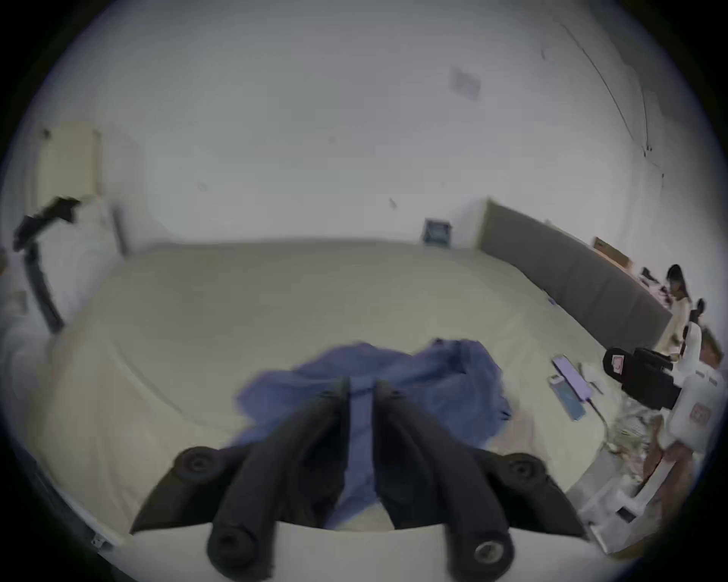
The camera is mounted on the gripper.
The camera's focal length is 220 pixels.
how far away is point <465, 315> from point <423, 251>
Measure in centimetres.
50.8 centimetres
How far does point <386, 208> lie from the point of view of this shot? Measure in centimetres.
106.0 centimetres
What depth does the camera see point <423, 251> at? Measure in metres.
1.024 metres
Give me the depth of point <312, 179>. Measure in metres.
0.899 metres
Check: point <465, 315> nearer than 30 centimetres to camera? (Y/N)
N
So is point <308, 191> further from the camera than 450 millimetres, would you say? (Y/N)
Y
